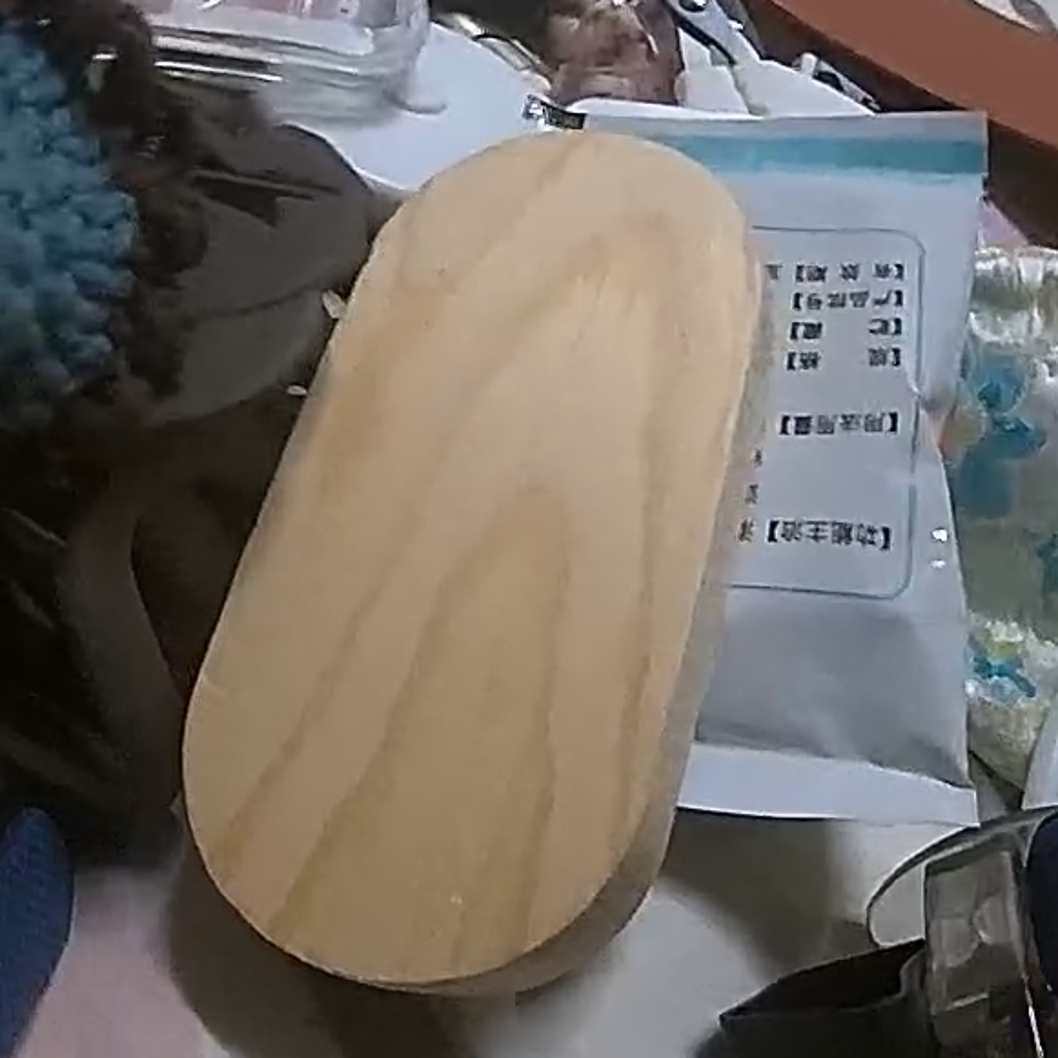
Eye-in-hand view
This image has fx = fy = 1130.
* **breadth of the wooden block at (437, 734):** 1.7 inches.
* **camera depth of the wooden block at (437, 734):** 3.6 inches.
